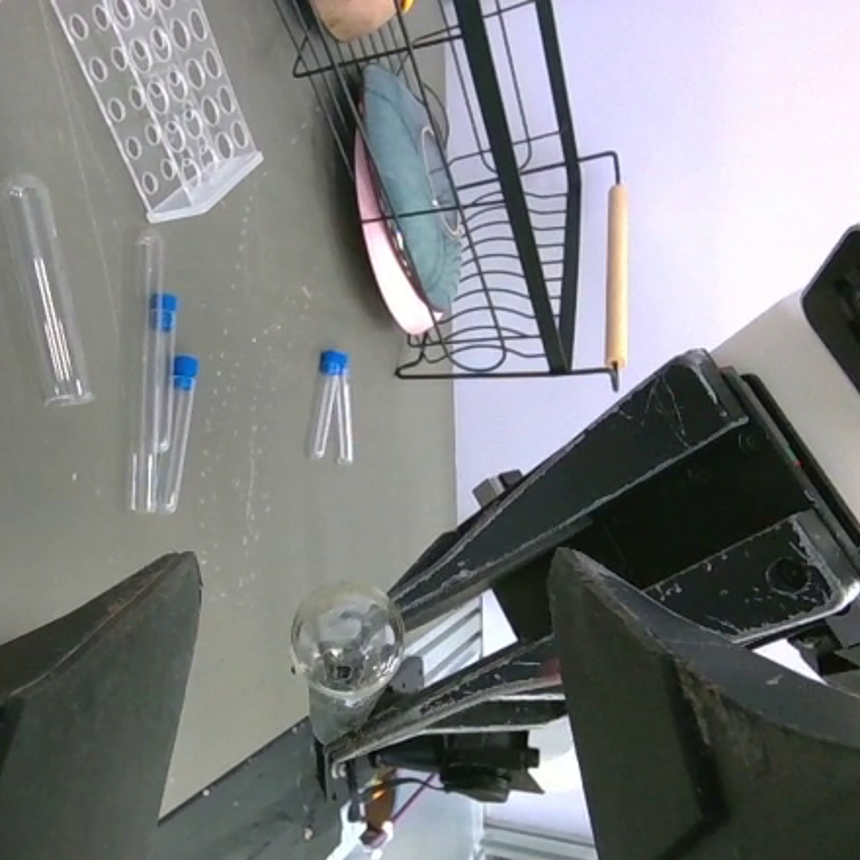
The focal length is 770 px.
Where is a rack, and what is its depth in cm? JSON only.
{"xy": [509, 176], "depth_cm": 50.2}
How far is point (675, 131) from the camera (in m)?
0.801
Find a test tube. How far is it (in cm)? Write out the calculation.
Pixel: (24, 196)
Endpoints: (19, 173), (69, 402)
Apparent span = √((69 - 19)² + (402 - 173)²) = 234 px
True span ≈ 10.3 cm
Distance = focal length · true span / apparent span = 770 · 10.3 / 234 = 33.9 cm
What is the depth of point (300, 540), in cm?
55.3
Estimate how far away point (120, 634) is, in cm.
10.4
